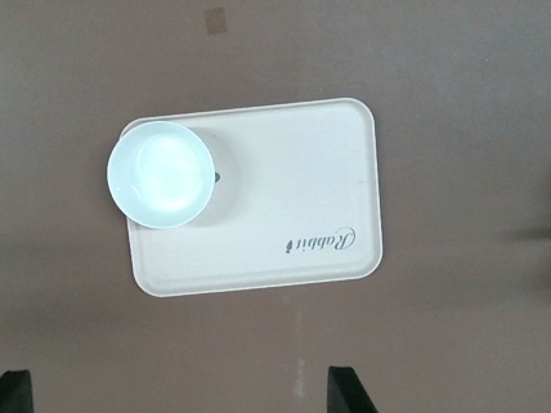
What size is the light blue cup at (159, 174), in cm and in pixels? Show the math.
Actual size ≈ 11.9 cm
Edges: (108, 182), (214, 167)
Size in the image = √((214 - 108)² + (182 - 167)²) = 107 px
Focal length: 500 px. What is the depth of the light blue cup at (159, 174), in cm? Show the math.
Distance = focal length × actual size / size in the image = 500 × 11.9 / 107 = 55.6 cm
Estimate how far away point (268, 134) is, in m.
0.60
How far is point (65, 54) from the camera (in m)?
0.59
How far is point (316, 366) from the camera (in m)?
0.63
